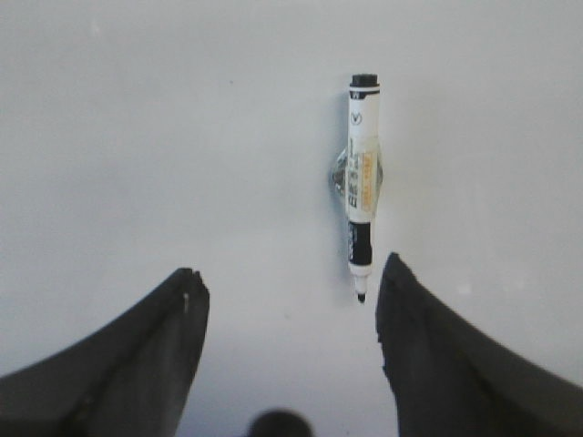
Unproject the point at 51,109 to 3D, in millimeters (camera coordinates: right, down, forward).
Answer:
(-133, -49, 248)

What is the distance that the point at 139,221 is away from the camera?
0.274 meters

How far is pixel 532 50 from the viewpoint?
0.235 m

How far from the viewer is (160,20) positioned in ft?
0.755

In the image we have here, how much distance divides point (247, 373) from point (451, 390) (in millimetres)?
265

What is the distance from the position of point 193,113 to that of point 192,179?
1.56 inches

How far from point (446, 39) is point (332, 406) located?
26.2cm

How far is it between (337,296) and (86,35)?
0.211 m

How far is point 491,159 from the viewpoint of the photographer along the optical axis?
25.8cm

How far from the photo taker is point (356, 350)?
1.026ft

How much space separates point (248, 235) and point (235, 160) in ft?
0.160

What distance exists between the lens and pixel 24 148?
25.7cm

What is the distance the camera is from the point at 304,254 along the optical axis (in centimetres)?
28.3

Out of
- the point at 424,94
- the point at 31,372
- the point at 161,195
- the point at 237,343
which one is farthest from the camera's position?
the point at 237,343

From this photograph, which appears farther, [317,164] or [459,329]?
[317,164]

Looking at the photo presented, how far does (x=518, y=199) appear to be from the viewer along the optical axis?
26.8 centimetres

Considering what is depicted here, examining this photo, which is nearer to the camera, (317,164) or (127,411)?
(127,411)

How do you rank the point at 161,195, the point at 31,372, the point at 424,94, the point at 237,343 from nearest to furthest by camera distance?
the point at 31,372 → the point at 424,94 → the point at 161,195 → the point at 237,343

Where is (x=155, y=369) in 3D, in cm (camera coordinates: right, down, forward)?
(-2.7, 3.3, 8.7)

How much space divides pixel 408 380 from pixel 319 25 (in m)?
0.185

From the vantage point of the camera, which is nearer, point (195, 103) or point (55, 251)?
point (195, 103)

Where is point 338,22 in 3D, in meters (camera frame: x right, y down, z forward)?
(0.024, -0.090, 0.230)

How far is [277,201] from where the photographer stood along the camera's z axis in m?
0.269
